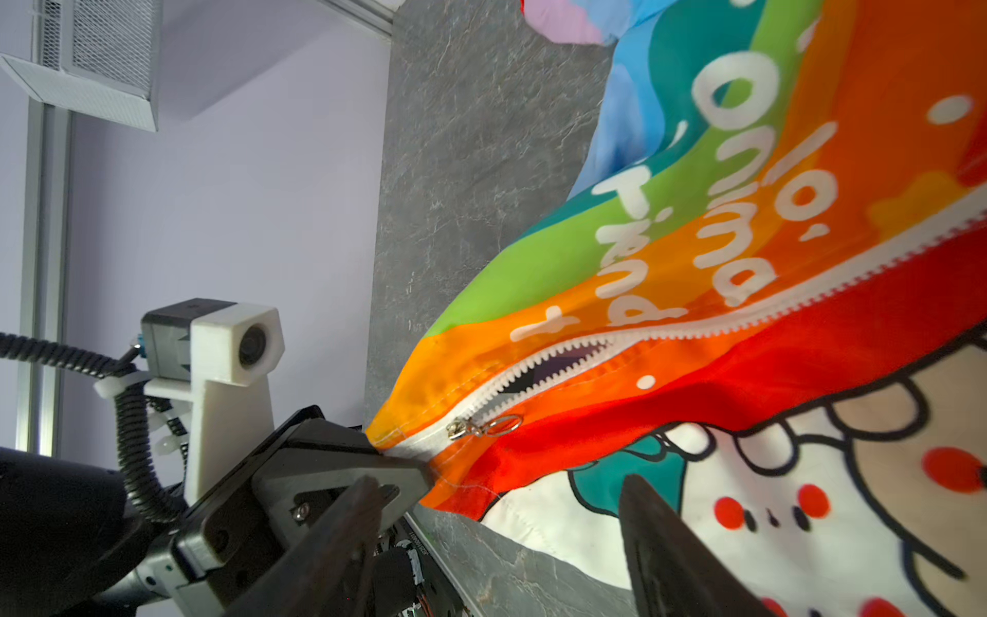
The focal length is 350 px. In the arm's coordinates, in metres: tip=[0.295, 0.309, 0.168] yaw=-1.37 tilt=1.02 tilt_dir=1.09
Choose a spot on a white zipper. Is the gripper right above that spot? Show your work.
White zipper: pixel (460, 422)
Where the gripper would land: (677, 426)
Gap right in the image ≈ -0.058 m
Gap up in the image ≈ 0.004 m
Image right, in the arm's axes = (cos(yaw), sin(yaw)) = (cos(-1.37), sin(-1.37)) = (0.199, -0.980)
Image up, in the arm's axes = (-sin(yaw), cos(yaw)) = (0.980, 0.199)
Move = gap right × image right + gap up × image up = -0.058 × (0.199, -0.980) + 0.004 × (0.980, 0.199) = (-0.008, 0.058) m
New position = tip + move = (0.295, 0.309) + (-0.008, 0.058) = (0.287, 0.367) m
Distance to move = √((-0.008)² + 0.058²) = 0.059 m
Lined up (within 0.02 m)? 0.059 ≥ 0.02, so no
